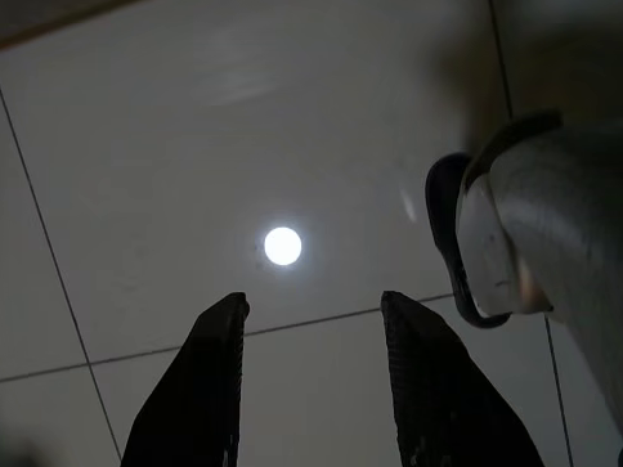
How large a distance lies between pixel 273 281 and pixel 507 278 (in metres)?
0.42

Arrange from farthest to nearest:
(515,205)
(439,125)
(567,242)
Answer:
(439,125)
(515,205)
(567,242)

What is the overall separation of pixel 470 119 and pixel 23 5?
476 millimetres

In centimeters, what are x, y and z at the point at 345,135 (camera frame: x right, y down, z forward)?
(3.9, -11.1, 59.3)

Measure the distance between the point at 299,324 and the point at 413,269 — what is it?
0.516 ft

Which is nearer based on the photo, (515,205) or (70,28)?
(515,205)

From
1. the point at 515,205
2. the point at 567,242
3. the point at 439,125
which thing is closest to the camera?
the point at 567,242

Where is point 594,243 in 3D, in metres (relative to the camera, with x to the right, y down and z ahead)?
(0.076, 0.003, 0.141)

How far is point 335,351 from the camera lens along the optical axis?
25.42 inches

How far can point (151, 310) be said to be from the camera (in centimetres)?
66.1

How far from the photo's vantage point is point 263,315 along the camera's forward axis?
2.123 ft

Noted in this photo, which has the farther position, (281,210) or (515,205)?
(281,210)

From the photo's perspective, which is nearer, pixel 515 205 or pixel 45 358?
pixel 515 205

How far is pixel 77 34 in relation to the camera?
59.2 centimetres

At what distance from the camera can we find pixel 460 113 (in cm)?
57.9

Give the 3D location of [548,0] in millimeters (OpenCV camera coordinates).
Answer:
(244, -240, 546)

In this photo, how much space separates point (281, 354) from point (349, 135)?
28.6 cm

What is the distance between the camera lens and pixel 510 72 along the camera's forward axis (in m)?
0.56

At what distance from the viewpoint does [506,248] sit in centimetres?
23.2

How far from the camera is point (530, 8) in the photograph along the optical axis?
0.55 m

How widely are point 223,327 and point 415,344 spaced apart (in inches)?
1.29

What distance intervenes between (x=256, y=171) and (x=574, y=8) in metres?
0.38

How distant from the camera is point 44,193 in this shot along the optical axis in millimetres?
641
